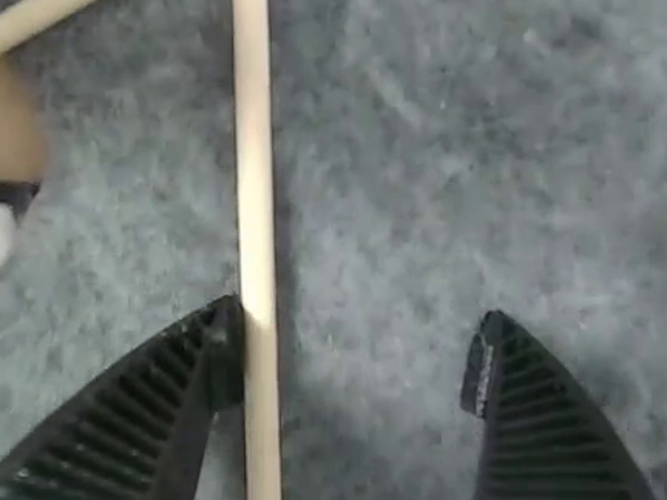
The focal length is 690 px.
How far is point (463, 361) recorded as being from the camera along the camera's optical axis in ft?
0.406

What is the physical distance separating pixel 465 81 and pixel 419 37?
0.011m

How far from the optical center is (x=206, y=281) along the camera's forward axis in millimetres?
122

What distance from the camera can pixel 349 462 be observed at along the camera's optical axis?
0.408ft

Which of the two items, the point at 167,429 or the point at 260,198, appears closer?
the point at 167,429

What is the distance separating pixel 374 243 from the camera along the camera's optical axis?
0.122 metres

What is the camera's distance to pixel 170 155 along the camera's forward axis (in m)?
0.120

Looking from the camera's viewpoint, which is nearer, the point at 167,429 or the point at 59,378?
the point at 167,429

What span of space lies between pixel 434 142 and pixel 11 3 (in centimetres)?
7.9

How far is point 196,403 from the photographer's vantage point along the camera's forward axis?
0.105m

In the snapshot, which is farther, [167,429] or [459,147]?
[459,147]

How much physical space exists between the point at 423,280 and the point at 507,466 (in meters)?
0.038

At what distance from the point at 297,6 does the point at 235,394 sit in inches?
2.67

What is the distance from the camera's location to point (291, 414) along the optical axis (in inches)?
4.89

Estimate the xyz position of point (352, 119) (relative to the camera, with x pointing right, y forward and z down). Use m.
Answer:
(0.003, 0.120, -0.023)

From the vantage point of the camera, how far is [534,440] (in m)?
0.097

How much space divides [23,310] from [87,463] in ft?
0.132

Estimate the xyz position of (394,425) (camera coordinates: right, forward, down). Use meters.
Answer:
(0.011, 0.124, 0.030)

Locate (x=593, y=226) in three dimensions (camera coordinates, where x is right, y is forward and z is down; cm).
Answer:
(4.4, 12.1, -0.4)

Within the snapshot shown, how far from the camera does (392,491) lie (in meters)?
0.125

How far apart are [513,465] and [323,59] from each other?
0.070 metres
